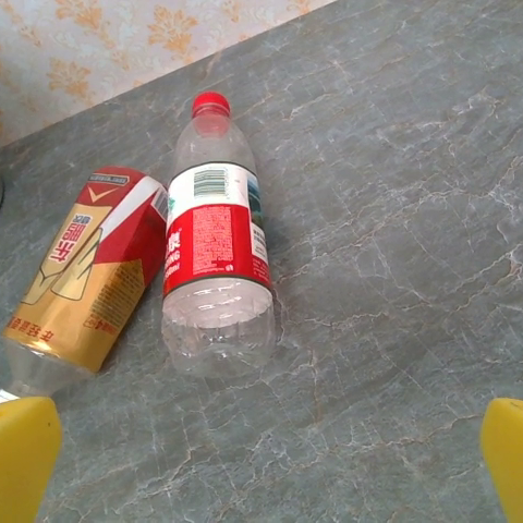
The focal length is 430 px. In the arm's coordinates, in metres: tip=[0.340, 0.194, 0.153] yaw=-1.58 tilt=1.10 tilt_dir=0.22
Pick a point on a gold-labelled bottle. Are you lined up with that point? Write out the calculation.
Gold-labelled bottle: pixel (85, 290)
Where the gripper would land if lowered vertically: (389, 486)
Offset right in the picture ≈ -0.163 m
Offset up in the picture ≈ 0.112 m
Picture right, in the arm's axes = (cos(yaw), sin(yaw)) = (cos(-1.58), sin(-1.58)) = (-0.009, -1.000)
Picture up, in the arm's axes = (-sin(yaw), cos(yaw)) = (1.000, -0.009)
Move = offset right × picture right + offset up × picture up = -0.163 × (-0.009, -1.000) + 0.112 × (1.000, -0.009) = (0.113, 0.162) m
Target = tip + move = (0.340, 0.194) + (0.113, 0.162) = (0.453, 0.356) m
Distance to move = √(0.113² + 0.162²) = 0.198 m
Lined up (within 0.02 m)? 0.198 ≥ 0.02, so no
